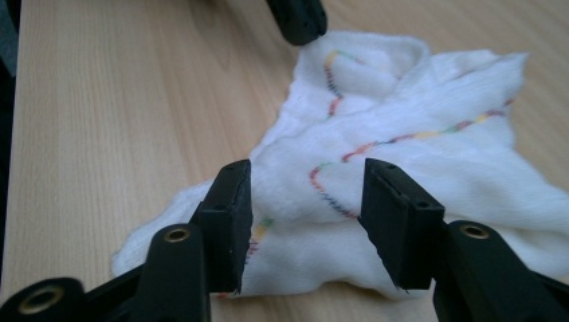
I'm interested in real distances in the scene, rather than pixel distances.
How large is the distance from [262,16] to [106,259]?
0.202m

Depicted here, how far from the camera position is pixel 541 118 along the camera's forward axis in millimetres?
211

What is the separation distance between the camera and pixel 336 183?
0.115m

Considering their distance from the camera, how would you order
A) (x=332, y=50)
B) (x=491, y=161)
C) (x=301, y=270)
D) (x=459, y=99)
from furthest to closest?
1. (x=332, y=50)
2. (x=459, y=99)
3. (x=491, y=161)
4. (x=301, y=270)

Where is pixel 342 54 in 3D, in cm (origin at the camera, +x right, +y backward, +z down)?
(3.7, -18.2, -6.6)

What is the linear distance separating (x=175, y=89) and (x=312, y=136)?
0.105 meters

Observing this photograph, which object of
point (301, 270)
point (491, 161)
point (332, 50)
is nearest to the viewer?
point (301, 270)

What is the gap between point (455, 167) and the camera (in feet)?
0.424

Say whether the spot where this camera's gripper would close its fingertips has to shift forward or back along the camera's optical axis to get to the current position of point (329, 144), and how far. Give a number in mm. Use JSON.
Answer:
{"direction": "forward", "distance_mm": 19}

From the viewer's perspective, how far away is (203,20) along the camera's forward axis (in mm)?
224

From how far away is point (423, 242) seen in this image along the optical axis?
6.7cm

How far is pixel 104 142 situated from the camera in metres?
0.162

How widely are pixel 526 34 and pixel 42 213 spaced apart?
389mm

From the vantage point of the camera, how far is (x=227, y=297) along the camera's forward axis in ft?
0.421

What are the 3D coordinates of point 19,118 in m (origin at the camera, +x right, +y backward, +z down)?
(-0.149, -0.164, -0.024)

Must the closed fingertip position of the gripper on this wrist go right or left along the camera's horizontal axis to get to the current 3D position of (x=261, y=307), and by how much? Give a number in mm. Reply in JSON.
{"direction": "left", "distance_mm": 19}

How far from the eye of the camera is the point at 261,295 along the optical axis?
0.426 feet

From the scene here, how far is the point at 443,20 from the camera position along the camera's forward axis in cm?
26.3

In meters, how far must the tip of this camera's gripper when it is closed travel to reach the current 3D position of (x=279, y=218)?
0.019

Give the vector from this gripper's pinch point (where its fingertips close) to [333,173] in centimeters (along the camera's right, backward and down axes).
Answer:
(1.1, -0.6, -0.1)

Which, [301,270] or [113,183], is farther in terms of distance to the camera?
[113,183]

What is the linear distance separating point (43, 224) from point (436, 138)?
0.192 meters

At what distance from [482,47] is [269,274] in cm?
26.5

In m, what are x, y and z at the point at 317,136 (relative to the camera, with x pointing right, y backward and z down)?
(0.015, -0.132, -0.011)

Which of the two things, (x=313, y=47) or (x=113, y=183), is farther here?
(x=313, y=47)

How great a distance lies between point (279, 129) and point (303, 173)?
0.062 m

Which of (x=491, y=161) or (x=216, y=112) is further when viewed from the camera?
(x=216, y=112)
